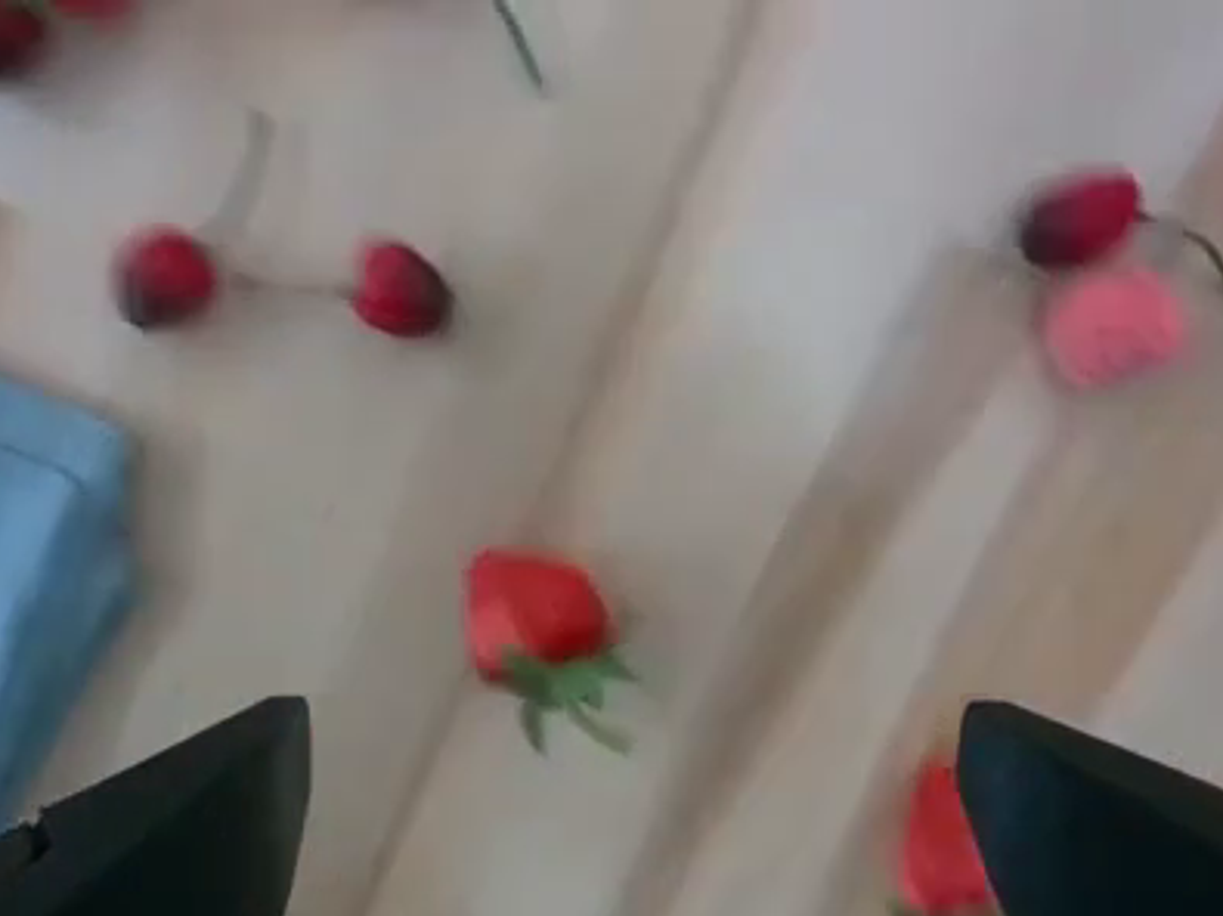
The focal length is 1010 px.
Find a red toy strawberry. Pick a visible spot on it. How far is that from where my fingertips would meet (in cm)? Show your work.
Where the fingertips would meet: pixel (640, 741), depth ≈ 11.0 cm
Red toy strawberry: pixel (534, 608), depth ≈ 21.7 cm
Forward = object depth - fingertip depth = 21.7 - 11.0 = 10.7 cm
Right of the fingertips ≈ -1.3 cm
Down from the fingertips ≈ -1.0 cm
Straight-line distance = √(forward² + right² + down²) = √(10.7² + (-1.3)² + (-1.0)²) = 10.8 cm
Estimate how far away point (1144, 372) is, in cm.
22.3
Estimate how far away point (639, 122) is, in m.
0.22
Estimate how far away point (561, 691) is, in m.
0.22
